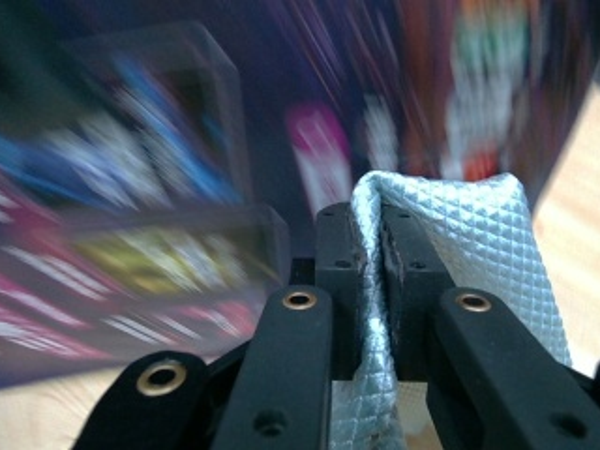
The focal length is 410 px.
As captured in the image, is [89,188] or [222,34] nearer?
[222,34]

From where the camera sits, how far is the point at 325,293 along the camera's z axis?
0.07 metres

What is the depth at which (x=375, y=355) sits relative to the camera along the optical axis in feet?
0.26

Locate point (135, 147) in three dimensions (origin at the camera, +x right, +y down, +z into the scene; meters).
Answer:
(-0.036, -0.017, 0.094)

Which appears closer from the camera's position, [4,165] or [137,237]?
[4,165]

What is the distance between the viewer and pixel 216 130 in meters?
0.09

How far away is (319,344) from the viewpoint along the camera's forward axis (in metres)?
0.06

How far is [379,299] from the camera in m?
0.09

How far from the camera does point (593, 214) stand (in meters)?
0.27

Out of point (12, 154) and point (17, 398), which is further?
point (17, 398)

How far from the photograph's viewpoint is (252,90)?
0.09 meters

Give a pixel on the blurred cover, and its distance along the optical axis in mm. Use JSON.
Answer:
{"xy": [167, 188], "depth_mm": 106}

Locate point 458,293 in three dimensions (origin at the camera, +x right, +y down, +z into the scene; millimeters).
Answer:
(28, 12, 71)

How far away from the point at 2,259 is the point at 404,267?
11.7 centimetres

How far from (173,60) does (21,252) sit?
81 mm

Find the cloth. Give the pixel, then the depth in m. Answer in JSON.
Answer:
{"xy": [458, 244], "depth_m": 0.094}

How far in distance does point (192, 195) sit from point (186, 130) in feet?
0.07

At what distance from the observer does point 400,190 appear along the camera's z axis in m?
0.09

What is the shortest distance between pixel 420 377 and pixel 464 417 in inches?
0.74
